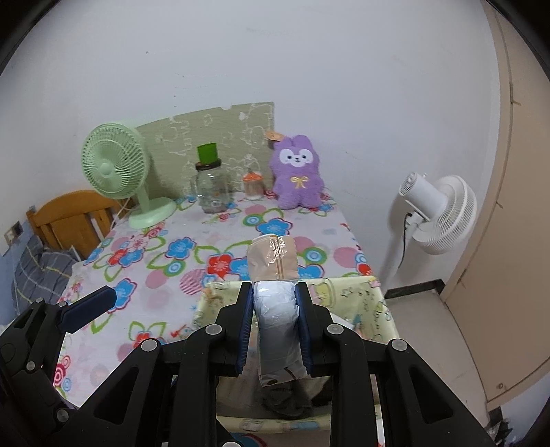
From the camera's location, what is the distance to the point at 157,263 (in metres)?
0.411

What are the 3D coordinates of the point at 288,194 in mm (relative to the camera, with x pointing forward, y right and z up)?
(541, 39, 107)

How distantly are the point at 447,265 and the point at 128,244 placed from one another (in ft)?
5.016

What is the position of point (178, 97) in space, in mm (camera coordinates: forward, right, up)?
(500, -288, 421)

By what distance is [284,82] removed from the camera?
1.626 ft

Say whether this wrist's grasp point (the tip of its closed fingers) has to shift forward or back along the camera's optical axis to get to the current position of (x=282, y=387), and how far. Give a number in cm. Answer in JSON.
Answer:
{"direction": "forward", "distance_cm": 2.5}

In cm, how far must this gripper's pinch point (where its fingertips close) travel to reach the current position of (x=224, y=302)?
13.3

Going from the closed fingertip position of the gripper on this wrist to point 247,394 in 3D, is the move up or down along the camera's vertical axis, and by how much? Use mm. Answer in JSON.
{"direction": "down", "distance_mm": 119}

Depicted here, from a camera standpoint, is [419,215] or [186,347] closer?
[186,347]

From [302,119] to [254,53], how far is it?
0.839 feet

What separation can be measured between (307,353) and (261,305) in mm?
38

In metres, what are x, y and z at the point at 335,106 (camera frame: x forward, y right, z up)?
(0.535, 0.188, 0.392)

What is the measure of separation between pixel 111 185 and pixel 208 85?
1.281 feet

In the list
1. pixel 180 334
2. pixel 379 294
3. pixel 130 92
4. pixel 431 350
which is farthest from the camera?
pixel 431 350

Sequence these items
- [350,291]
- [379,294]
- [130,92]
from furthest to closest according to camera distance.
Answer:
[130,92] → [350,291] → [379,294]

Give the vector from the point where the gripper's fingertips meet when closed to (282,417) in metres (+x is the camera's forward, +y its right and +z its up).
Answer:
(0.017, 0.008, -0.137)

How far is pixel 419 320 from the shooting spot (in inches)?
37.07

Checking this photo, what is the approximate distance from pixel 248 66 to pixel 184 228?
0.498 metres

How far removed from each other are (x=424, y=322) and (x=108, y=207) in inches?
66.21

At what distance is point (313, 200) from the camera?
549mm

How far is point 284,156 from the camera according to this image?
54.8 centimetres

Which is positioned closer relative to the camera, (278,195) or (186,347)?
(186,347)

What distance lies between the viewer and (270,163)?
1.901 ft

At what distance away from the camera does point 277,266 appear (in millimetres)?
113

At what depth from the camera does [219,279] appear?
1.212 ft

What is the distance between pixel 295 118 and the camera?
562 millimetres

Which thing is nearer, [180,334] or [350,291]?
[350,291]
